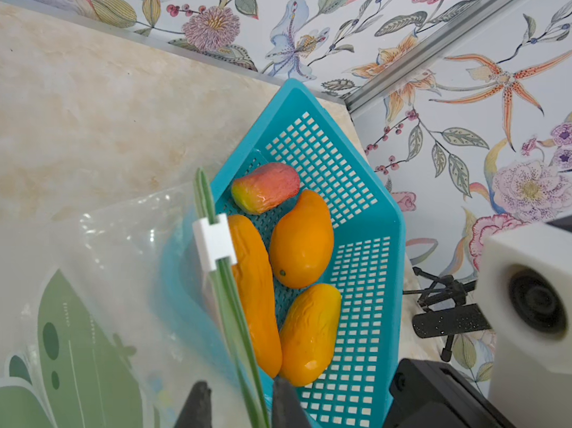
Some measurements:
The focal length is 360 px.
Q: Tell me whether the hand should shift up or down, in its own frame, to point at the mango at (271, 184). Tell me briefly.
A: Move the gripper down.
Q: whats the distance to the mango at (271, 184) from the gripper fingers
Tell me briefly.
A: Around 36.3 cm, I'd say.
